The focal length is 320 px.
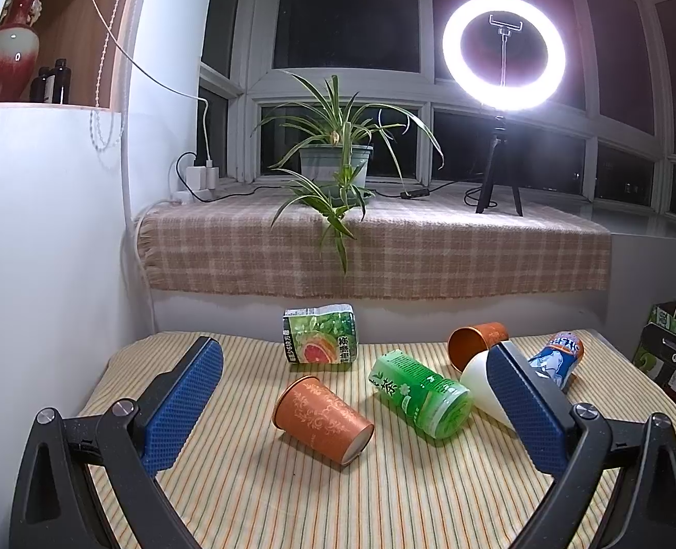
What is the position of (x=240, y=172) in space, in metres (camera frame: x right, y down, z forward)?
(-0.375, -0.383, 1.123)

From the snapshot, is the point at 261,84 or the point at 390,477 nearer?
the point at 390,477

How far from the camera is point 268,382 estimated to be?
0.398m

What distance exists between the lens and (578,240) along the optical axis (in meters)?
0.471

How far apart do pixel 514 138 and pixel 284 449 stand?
1383 mm

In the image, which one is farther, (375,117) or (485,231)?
(375,117)

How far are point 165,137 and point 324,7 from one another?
91.0cm

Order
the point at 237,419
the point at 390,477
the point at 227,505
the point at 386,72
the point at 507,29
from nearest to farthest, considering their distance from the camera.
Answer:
the point at 227,505 < the point at 390,477 < the point at 237,419 < the point at 507,29 < the point at 386,72

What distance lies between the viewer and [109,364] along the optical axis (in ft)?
1.325

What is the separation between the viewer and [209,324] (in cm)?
53.7

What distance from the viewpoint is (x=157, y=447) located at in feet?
0.208

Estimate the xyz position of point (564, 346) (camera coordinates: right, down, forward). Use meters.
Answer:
(0.312, 0.106, 0.350)

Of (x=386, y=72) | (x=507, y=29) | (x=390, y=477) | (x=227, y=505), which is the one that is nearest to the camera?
(x=227, y=505)

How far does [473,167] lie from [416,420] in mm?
1150

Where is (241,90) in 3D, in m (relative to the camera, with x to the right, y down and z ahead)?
(-0.367, -0.672, 0.993)

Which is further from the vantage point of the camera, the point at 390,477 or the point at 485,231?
the point at 485,231

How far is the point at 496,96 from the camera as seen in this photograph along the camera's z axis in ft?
1.593

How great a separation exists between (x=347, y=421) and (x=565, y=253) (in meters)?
0.496

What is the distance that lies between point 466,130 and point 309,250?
0.997 meters

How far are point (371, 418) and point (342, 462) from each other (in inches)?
3.45

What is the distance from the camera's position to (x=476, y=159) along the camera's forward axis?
1155 millimetres

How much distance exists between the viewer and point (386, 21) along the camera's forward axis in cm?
94.7

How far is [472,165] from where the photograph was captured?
3.816 feet
